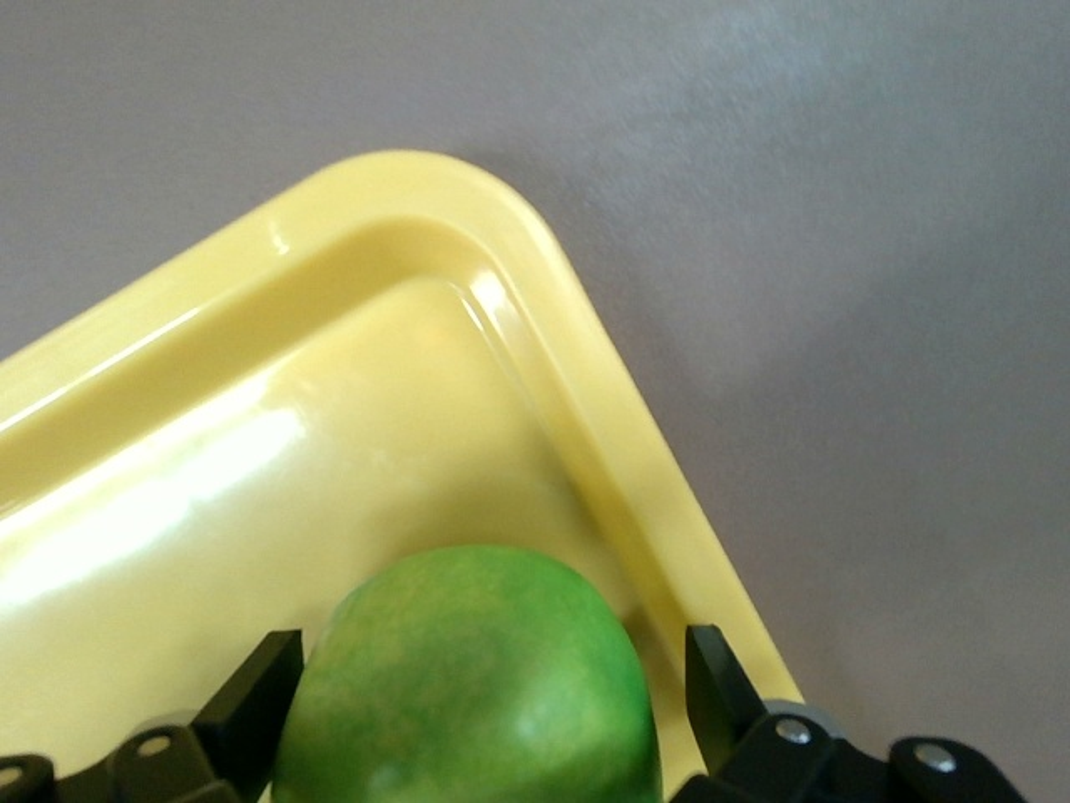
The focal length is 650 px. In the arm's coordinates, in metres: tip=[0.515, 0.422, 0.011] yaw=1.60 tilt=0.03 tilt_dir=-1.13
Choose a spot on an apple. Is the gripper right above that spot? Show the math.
Apple: pixel (470, 685)
Spot straight below the gripper: (500, 614)
Error right in the image ≈ 0.001 m
Error up in the image ≈ 0.019 m, ignoring height (the point only appears below the landing spot because of the viewpoint)
Image right, in the arm's axes = (cos(yaw), sin(yaw)) = (cos(1.60), sin(1.60)) = (-0.029, 1.000)
Image up, in the arm's axes = (-sin(yaw), cos(yaw)) = (-1.000, -0.029)
Move = error right × image right + error up × image up = 0.001 × (-0.029, 1.000) + 0.019 × (-1.000, -0.029) = (-0.019, 0.000) m
New position = tip + move = (0.515, 0.422) + (-0.019, 0.000) = (0.496, 0.422) m
Length of the move = √((-0.019)² + 0.000²) = 0.019 m
Lined up (within 0.02 m)? 0.019 < 0.02, so yes
